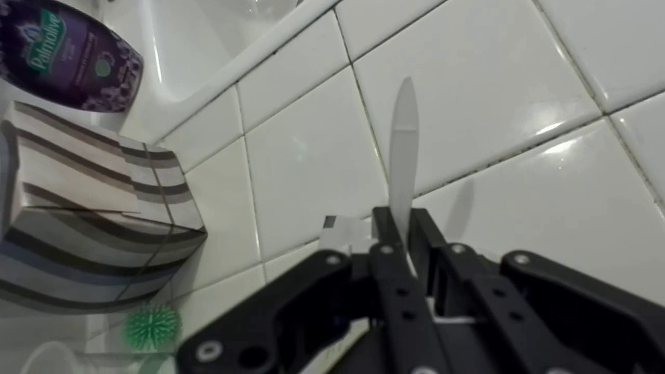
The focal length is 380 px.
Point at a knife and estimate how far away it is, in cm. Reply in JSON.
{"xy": [403, 150], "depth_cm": 16.5}
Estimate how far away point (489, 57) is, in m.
0.219
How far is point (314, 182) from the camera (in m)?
0.273
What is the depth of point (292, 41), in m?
0.320
